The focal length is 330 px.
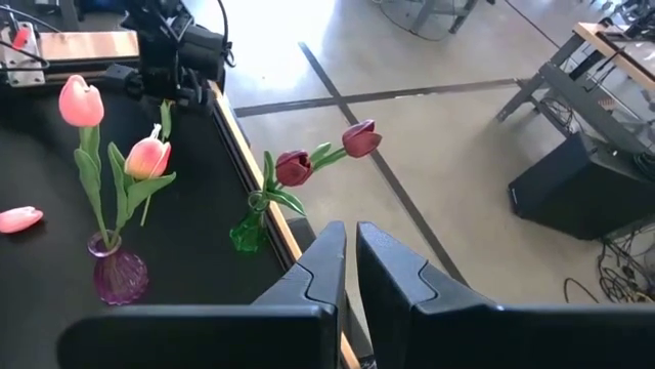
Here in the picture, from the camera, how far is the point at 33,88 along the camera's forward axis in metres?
0.620

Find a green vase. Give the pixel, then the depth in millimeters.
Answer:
(249,231), 570 millimeters

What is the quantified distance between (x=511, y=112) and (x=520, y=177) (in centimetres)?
74.7

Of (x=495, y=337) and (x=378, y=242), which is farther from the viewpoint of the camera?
(x=378, y=242)

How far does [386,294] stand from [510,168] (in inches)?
105.01

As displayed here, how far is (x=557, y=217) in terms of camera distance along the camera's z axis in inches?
81.45

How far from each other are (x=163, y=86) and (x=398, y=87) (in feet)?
7.240

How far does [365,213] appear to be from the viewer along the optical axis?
1771 millimetres

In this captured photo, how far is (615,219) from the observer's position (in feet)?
6.516

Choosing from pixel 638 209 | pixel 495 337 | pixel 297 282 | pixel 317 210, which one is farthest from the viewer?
pixel 638 209

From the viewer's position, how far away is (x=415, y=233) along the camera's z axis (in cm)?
180.3

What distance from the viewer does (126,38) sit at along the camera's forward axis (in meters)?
0.789

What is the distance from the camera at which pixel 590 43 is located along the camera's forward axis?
2.034 m

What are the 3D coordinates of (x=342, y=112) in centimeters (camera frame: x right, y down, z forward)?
(11.0, -45.3, 217.6)

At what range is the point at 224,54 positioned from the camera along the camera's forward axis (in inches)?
21.82

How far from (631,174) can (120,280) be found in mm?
2275

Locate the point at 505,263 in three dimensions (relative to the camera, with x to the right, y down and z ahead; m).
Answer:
(1.015, 0.461, 1.874)
